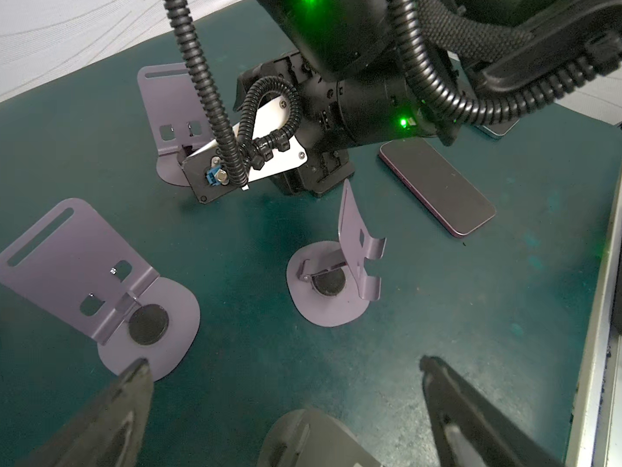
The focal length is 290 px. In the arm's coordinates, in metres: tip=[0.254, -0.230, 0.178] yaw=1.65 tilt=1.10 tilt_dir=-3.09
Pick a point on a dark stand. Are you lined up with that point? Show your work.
Dark stand: pixel (307, 447)
Spot straight below the gripper: (271, 414)
Gap right in the image ~ 0.017 m
Gap up in the image ~ -0.018 m
Image right, in the arm's axes = (cos(yaw), sin(yaw)) = (cos(1.65), sin(1.65)) = (-0.079, 0.997)
Image up, in the arm's axes = (-sin(yaw), cos(yaw)) = (-0.997, -0.079)
Move = gap right * image right + gap up * image up = 0.017 * (-0.079, 0.997) + (-0.018) * (-0.997, -0.079) = (0.017, 0.018) m
Goal = tip + move = (0.254, -0.230) + (0.017, 0.018) = (0.271, -0.212) m
Length of the move = sqrt(0.017**2 + 0.018**2) = 0.025 m
Lined up (within 0.02 m)? 0.025 >= 0.02, so no
